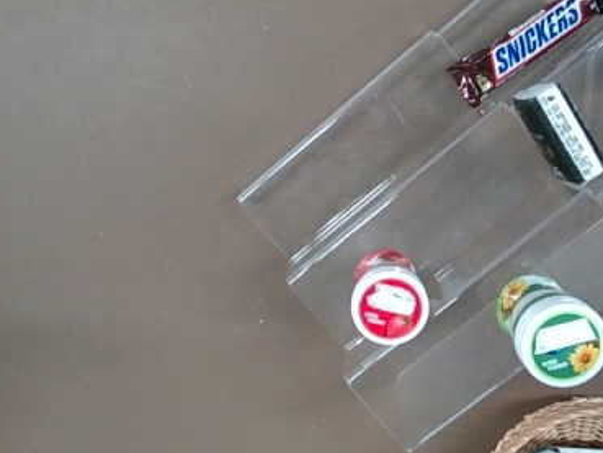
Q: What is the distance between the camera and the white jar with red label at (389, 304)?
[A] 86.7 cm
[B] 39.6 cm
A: B
